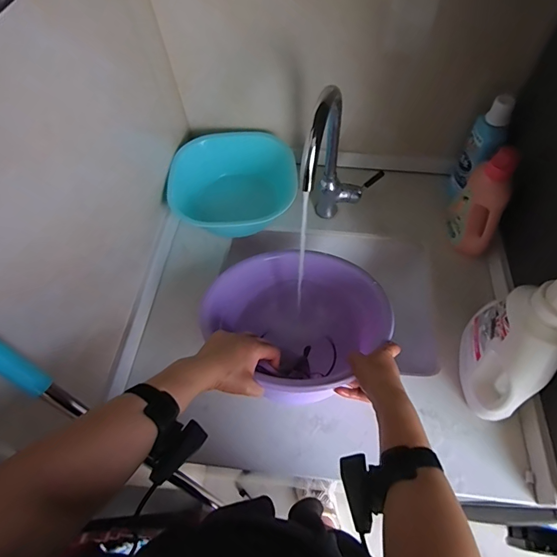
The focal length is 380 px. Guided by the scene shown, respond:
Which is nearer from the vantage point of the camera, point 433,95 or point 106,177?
point 106,177

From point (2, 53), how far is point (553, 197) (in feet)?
2.479

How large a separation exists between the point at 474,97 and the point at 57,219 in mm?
804

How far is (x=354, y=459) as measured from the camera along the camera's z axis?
445 mm

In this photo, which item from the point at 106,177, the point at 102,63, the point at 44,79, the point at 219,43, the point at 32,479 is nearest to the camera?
the point at 32,479

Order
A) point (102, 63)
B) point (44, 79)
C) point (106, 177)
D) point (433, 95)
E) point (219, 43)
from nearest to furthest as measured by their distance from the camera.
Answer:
point (44, 79), point (102, 63), point (106, 177), point (219, 43), point (433, 95)

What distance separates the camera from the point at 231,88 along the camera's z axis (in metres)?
0.794

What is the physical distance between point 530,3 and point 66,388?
0.987 meters

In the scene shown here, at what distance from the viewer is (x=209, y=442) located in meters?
0.668

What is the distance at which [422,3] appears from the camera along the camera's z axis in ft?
2.283

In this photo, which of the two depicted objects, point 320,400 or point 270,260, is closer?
point 320,400

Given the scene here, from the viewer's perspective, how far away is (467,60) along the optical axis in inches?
29.43

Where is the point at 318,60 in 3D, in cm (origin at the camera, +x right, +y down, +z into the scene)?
(8.5, -45.1, 76.6)

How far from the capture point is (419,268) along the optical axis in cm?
84.0

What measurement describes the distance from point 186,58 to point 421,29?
0.472 metres

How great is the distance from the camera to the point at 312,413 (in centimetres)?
66.3

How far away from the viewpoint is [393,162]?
90.7cm

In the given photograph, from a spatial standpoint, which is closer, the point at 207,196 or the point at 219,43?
the point at 219,43

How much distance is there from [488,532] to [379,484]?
49.81 inches

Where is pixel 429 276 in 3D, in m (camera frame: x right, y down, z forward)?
(0.330, -0.005, 0.822)

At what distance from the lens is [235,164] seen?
0.891 m

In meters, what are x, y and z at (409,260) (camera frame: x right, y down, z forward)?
(0.300, -0.043, 0.860)

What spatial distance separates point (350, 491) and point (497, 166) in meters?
0.578
